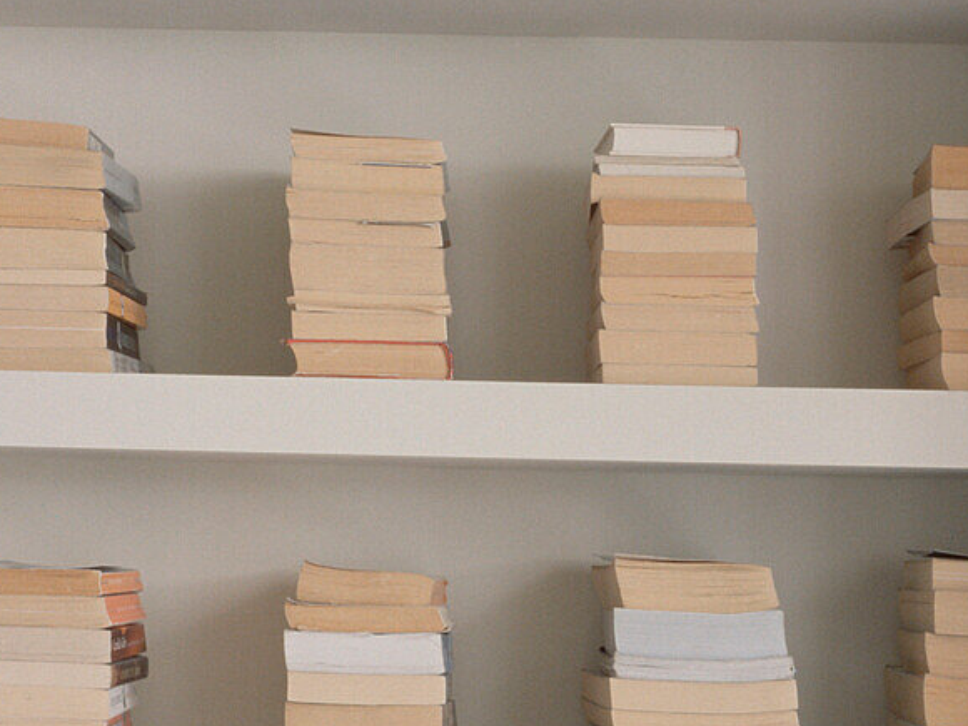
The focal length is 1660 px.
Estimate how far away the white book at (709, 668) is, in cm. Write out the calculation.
Opposite edges: (602, 667), (795, 668)
Actual span ~ 19.0 cm
Span in pixels = sqrt((795 - 602)**2 + (668 - 667)**2) = 193 px
Depth = focal length * actual span / span in pixels = 1660 * 19.0 / 193 = 163.4 cm
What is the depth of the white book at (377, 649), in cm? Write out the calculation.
Opposite edges: (284, 651), (450, 654)
Actual span ~ 16.5 cm
Span in pixels = sqrt((450 - 284)**2 + (654 - 651)**2) = 166 px
Depth = focal length * actual span / span in pixels = 1660 * 16.5 / 166 = 165.0 cm
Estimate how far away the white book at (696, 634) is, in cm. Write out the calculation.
Opposite edges: (604, 634), (785, 635)
Actual span ~ 18.0 cm
Span in pixels = sqrt((785 - 604)**2 + (635 - 634)**2) = 181 px
Depth = focal length * actual span / span in pixels = 1660 * 18.0 / 181 = 165.1 cm
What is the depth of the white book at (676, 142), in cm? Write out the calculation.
Opposite edges: (599, 141), (740, 144)
Actual span ~ 14.4 cm
Span in pixels = sqrt((740 - 599)**2 + (144 - 141)**2) = 141 px
Depth = focal length * actual span / span in pixels = 1660 * 14.4 / 141 = 169.5 cm
